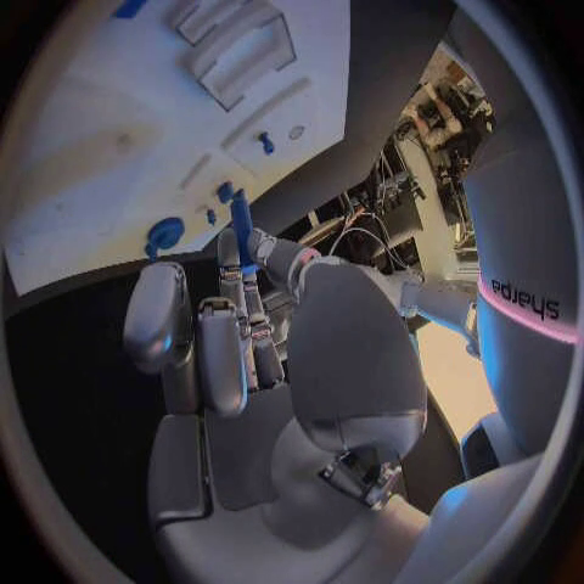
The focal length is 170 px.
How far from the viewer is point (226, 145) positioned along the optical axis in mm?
151

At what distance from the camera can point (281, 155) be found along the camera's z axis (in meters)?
0.220

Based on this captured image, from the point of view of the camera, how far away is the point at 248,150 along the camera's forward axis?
17.5cm

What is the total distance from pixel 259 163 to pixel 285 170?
0.078 m

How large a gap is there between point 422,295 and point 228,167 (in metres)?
0.547

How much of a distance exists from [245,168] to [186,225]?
0.133 metres

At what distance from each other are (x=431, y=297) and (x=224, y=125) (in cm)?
57.2

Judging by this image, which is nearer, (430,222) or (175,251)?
(175,251)

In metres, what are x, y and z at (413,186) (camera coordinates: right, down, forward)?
(1.203, -0.806, 1.183)

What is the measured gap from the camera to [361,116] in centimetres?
20.7

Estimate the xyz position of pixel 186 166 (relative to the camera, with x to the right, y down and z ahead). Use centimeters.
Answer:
(-11.2, -11.2, 14.2)

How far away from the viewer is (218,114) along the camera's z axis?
11.2 centimetres

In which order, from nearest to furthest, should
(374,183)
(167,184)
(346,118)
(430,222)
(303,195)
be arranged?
(167,184) → (346,118) → (303,195) → (374,183) → (430,222)

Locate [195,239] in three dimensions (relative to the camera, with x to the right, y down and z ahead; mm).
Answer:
(-200, -91, 315)

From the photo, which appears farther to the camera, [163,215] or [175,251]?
[175,251]

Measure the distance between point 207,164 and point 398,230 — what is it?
1.735m

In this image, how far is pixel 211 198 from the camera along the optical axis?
22.4 centimetres

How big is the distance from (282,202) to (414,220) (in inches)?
59.65

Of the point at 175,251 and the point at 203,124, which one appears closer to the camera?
the point at 203,124

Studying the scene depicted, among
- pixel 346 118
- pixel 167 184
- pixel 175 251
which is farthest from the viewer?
pixel 175 251

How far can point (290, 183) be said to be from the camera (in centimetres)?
34.1

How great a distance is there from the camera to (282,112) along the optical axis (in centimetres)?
14.1

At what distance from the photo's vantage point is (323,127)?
19.9cm
